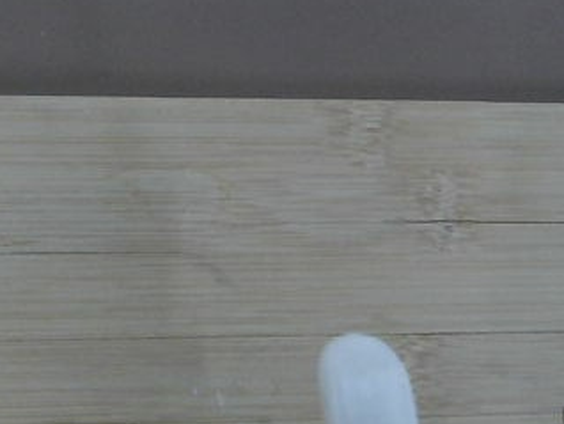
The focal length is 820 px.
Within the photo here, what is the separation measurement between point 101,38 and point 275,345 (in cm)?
9.9

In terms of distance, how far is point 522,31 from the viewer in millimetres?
243

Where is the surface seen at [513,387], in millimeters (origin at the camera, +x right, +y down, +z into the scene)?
(64, 48, 226)

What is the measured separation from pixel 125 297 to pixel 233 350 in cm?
3.2

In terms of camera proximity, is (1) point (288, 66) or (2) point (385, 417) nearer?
(2) point (385, 417)

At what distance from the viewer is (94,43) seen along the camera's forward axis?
235 millimetres

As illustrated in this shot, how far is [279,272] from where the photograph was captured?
0.222 meters

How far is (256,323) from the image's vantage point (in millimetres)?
221

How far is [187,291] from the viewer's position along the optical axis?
221 millimetres

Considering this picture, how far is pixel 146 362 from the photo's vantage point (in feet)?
0.721

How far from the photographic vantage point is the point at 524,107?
0.745 ft

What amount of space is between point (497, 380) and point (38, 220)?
0.130 m

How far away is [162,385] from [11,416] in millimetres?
39

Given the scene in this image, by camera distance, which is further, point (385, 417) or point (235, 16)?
point (235, 16)

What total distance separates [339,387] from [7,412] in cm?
10.5

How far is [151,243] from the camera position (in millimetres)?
220

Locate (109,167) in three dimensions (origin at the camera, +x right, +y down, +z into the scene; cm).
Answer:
(-4.5, -1.2, 22.0)

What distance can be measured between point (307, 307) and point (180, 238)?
3.9 centimetres

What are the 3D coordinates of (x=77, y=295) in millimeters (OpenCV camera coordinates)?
(-53, 22, 219)

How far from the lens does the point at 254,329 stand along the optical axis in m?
0.221
